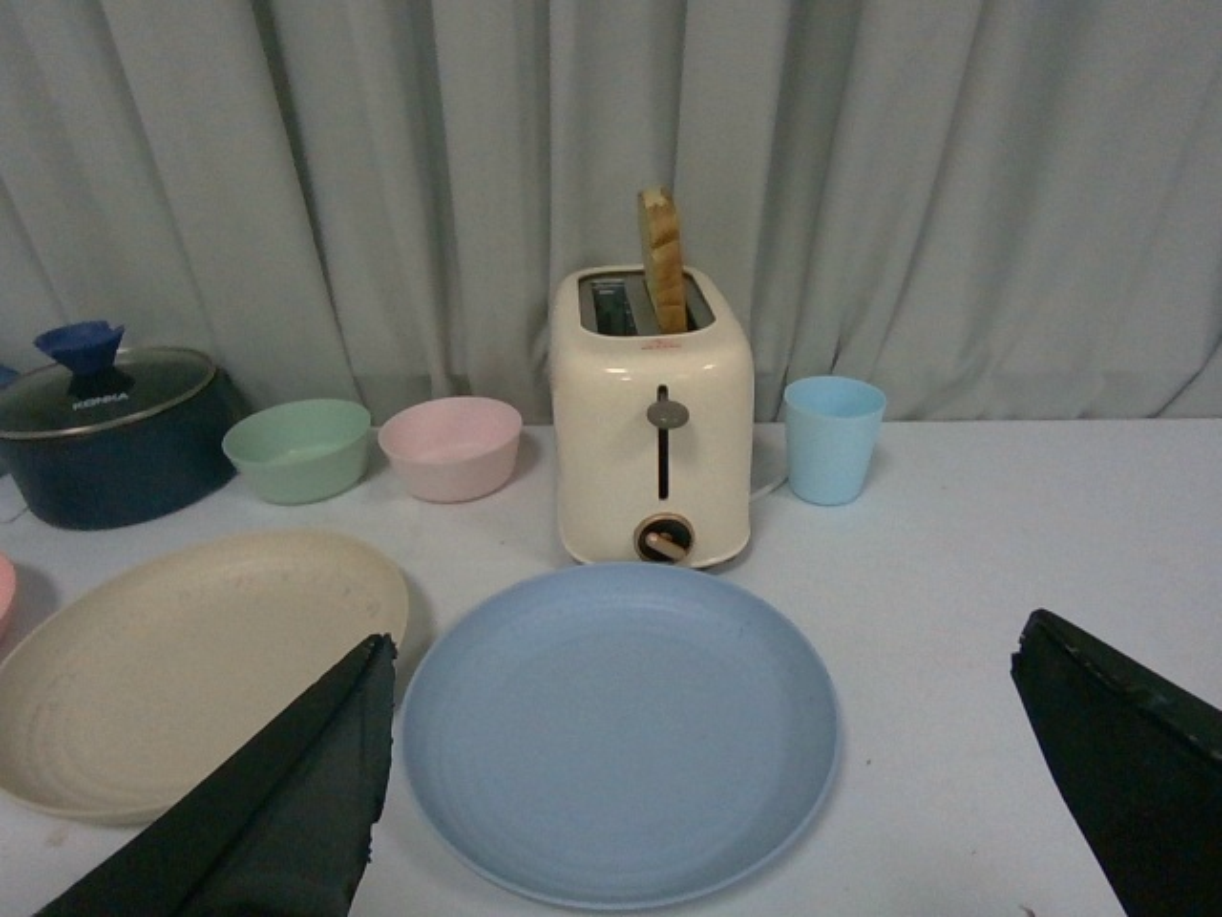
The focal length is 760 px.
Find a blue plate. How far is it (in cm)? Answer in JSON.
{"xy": [621, 736], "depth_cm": 40.3}
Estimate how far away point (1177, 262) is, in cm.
61.6
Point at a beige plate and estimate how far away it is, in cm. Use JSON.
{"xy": [149, 679], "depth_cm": 44.8}
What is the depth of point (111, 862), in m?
0.064
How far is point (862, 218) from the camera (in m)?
0.599
